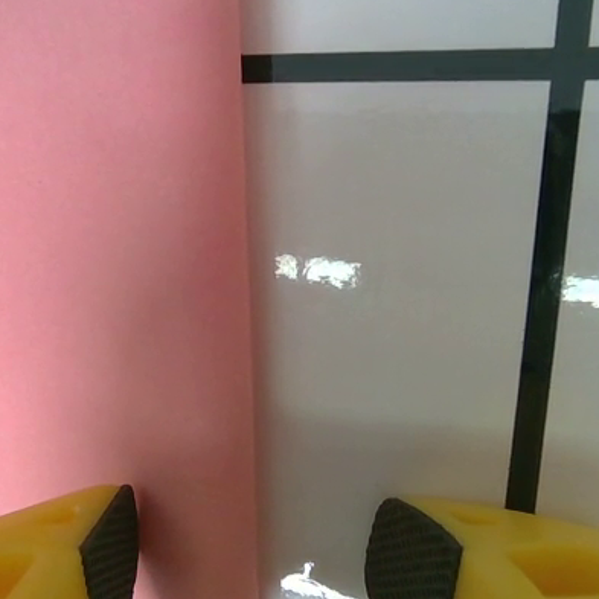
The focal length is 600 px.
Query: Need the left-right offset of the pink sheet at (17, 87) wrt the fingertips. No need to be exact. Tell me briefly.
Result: 4 cm to the left.
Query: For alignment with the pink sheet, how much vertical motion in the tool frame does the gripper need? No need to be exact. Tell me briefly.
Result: 6 cm up in the wrist view.
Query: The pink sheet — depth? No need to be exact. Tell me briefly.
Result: It's about 9 cm away.
